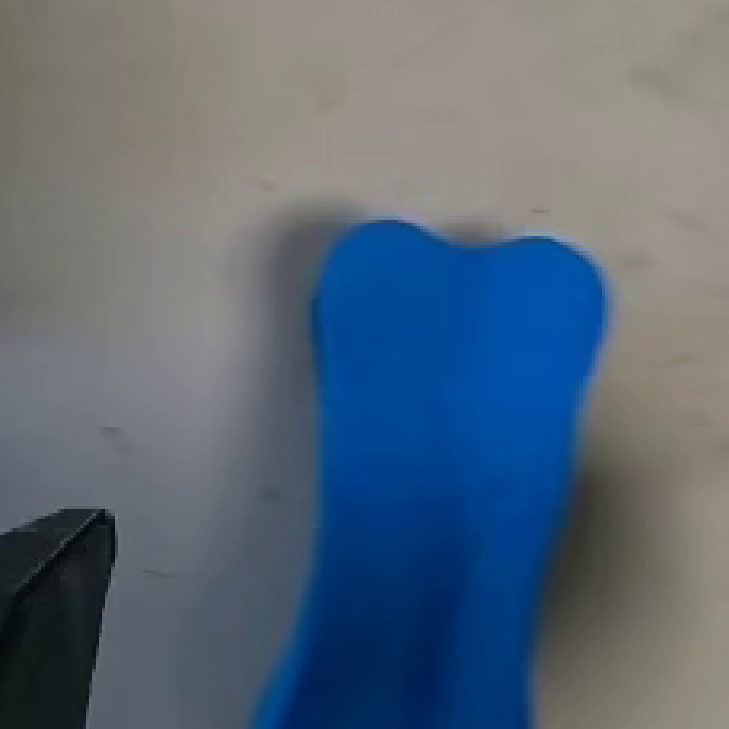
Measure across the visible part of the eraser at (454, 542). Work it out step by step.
Real size ≈ 2.6 cm
Edge pixels: (315, 522), (548, 556)
Size in the image = √((548 - 315)² + (556 - 522)²) = 235 px
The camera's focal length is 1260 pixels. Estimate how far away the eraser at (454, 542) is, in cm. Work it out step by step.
Distance from the camera = focal length · real size / size in the image = 1260 · 2.6 / 235 = 13.9 cm
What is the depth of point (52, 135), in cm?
15.4
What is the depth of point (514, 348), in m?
0.139
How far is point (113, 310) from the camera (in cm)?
15.8
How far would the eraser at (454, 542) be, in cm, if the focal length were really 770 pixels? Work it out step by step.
Distance from the camera = focal length · real size / size in the image = 770 · 2.6 / 235 = 8.5 cm
